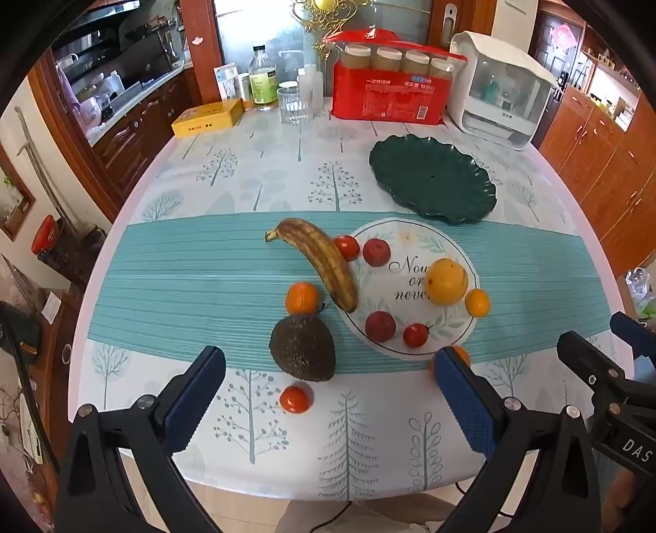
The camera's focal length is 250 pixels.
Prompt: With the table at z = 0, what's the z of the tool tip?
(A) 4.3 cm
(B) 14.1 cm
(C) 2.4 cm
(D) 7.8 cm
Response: (B) 14.1 cm

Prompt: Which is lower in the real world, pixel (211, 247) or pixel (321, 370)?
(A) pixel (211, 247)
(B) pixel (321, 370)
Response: (A) pixel (211, 247)

